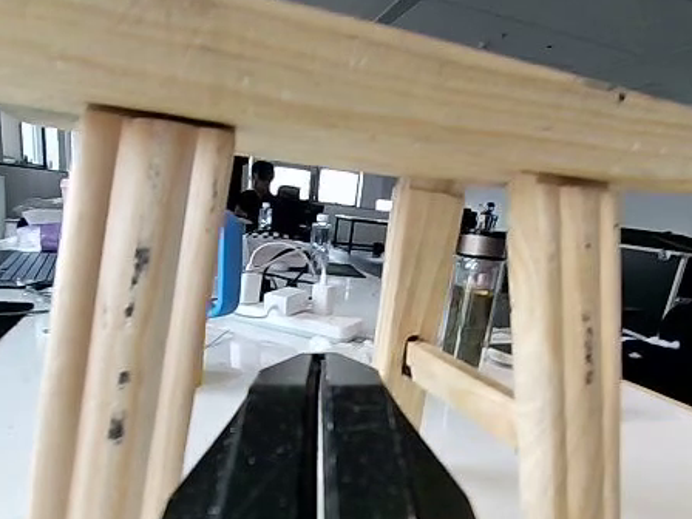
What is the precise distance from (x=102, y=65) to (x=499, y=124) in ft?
0.309

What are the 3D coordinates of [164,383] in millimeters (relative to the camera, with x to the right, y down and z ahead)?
(-46, 31, 112)

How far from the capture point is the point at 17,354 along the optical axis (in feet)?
1.586

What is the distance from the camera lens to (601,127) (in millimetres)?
142

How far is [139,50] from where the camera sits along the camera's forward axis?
0.320ft

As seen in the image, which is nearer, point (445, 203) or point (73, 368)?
point (73, 368)

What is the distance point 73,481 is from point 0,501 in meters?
0.221

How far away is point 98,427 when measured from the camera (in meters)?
0.104

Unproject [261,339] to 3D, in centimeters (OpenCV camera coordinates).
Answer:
(-11.9, 11.3, 64.7)

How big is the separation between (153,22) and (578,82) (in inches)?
4.15

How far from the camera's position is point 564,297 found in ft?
0.537

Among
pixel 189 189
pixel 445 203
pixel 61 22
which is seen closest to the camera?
pixel 61 22

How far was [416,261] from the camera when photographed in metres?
0.268

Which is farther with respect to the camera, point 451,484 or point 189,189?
point 189,189

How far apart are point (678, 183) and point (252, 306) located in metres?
0.612

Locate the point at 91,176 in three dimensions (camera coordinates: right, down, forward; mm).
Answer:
(-58, -19, 108)

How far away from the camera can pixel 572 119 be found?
13.8 centimetres

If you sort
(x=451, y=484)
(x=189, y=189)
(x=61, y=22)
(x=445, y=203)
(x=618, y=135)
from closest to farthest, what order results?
(x=451, y=484), (x=61, y=22), (x=189, y=189), (x=618, y=135), (x=445, y=203)

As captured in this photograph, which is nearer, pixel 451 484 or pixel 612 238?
pixel 451 484

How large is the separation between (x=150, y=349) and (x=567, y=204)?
13.7cm

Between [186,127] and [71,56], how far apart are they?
2.7 cm

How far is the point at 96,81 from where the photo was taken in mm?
98

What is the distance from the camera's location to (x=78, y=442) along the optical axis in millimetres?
104
